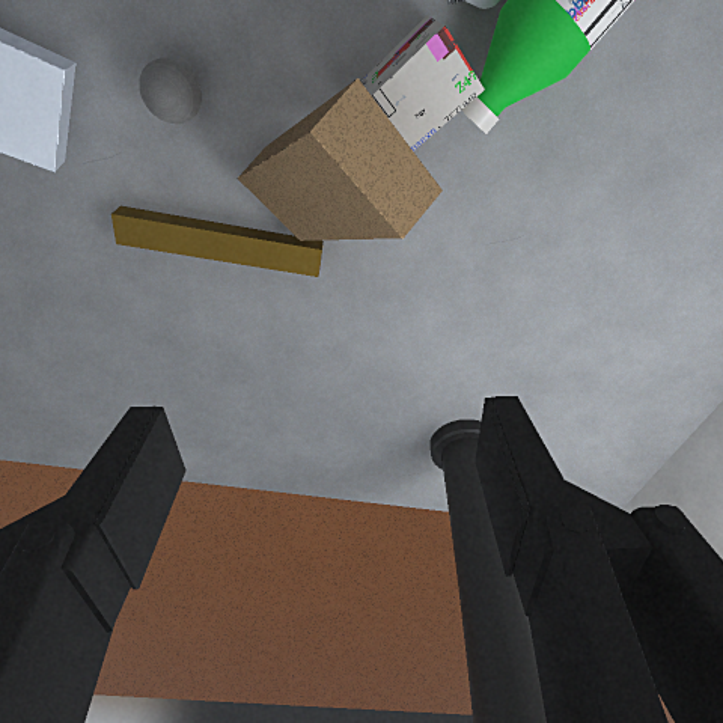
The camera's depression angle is 51 deg.
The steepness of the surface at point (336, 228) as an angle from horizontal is 55 deg.
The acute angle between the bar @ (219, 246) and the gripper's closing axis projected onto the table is 11 deg.
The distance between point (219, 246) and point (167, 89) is 131mm.
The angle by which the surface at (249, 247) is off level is 0 deg.
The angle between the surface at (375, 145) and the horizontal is 35 deg.
